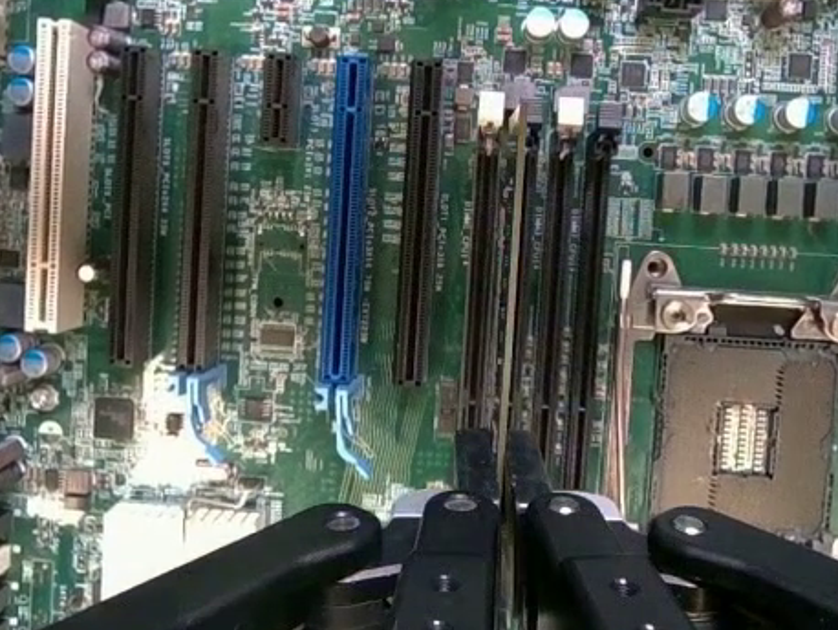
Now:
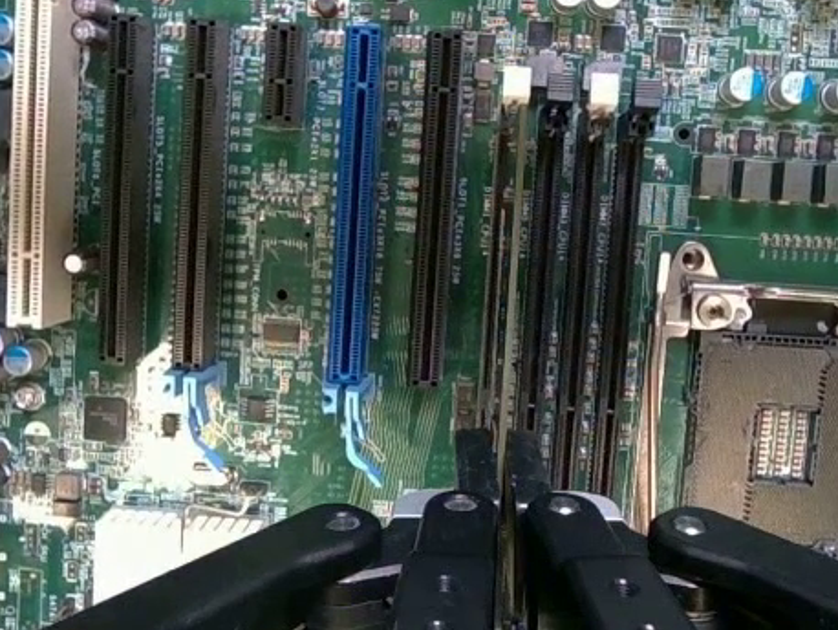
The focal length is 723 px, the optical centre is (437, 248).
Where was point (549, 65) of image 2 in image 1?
[522, 89]
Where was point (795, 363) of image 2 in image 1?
[753, 364]
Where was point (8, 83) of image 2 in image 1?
[28, 108]
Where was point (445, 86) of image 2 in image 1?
[427, 110]
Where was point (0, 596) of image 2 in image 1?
[14, 586]
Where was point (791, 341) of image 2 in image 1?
[749, 343]
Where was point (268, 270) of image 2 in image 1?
[265, 279]
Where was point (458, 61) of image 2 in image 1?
[439, 86]
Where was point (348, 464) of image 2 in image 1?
[339, 459]
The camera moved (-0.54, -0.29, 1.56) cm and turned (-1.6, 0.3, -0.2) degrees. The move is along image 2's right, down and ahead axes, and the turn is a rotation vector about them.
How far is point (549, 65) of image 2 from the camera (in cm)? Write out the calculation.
Same point in image 1: (522, 89)
Lens distortion: small
With the camera's turn undone = (522, 89) rotated by (1.6, -0.3, 0.2) degrees = (519, 68)
Parallax in x = 519 - 549 = -30 px
Pixels from centre = 519 - 437 = 82 px
Depth = (focal length · move right - pixels from centre · move ahead) / parallax = (723 · (-0.54) - 82 · 1.56) / (-30) = (-390.42 - 127.92) / (-30) = -518.34 / (-30) = 17.3 cm
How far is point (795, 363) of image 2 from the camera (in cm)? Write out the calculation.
Same point in image 1: (753, 364)
Lens distortion: small
With the camera's turn undone = (753, 364) rotated by (1.6, -0.3, 0.2) degrees = (747, 344)
Parallax in x = 747 - 795 = -48 px
Pixels from centre = 747 - 437 = 310 px
Depth = (focal length · move right - pixels from centre · move ahead) / parallax = (723 · (-0.54) - 310 · 1.56) / (-48) = (-390.42 - 483.6) / (-48) = -874.02 / (-48) = 18.2 cm
